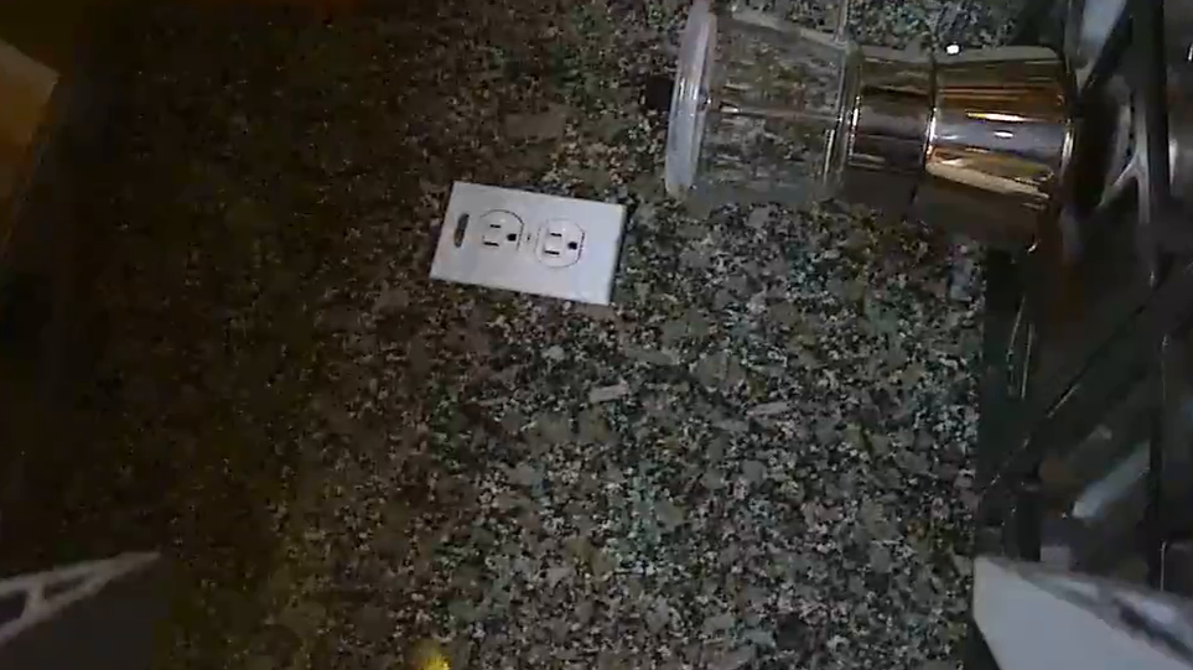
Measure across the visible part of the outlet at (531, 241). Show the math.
Real size ≈ 11.3 cm
Edges: (439, 227), (615, 255)
Size in the image = √((615 - 439)² + (255 - 227)²) = 178 px
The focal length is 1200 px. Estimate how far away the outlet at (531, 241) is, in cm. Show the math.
Distance = focal length × real size / size in the image = 1200 × 11.3 / 178 = 76.2 cm
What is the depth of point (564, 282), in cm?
74.2
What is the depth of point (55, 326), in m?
0.744
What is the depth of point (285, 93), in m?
0.816
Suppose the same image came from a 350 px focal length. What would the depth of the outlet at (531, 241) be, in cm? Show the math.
Distance = focal length × real size / size in the image = 350 × 11.3 / 178 = 22.2 cm
